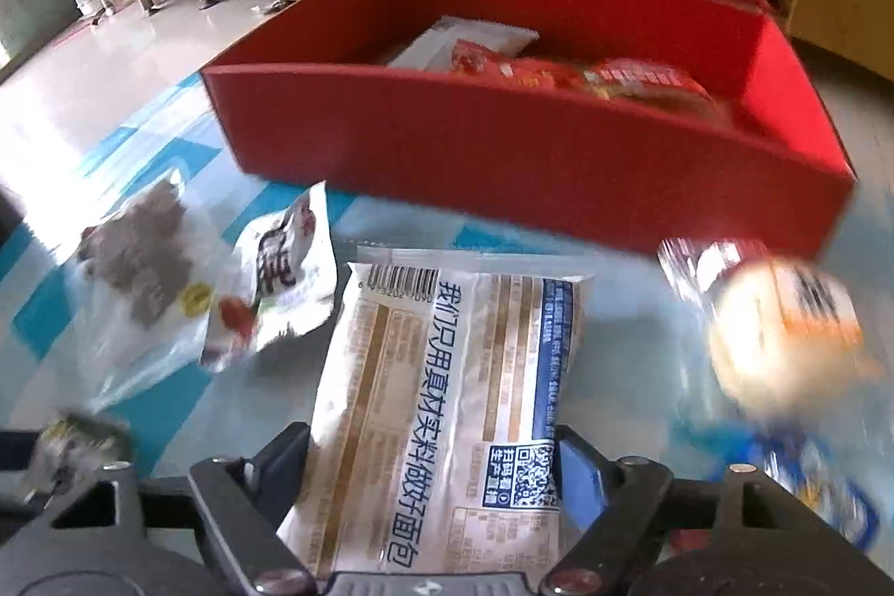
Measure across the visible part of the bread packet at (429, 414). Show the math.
True size ~ 6.3 cm
Opposite edges: (318, 402), (553, 428)
Size in the image = sqrt((553 - 318)**2 + (428 - 402)**2) = 236 px
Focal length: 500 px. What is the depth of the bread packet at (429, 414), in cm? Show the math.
Distance = focal length * true size / size in the image = 500 * 6.3 / 236 = 13.3 cm
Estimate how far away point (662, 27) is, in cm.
26.0
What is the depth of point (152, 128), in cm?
31.5
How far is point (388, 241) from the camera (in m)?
0.221
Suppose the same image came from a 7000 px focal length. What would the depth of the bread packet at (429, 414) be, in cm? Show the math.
Distance = focal length * true size / size in the image = 7000 * 6.3 / 236 = 186.9 cm
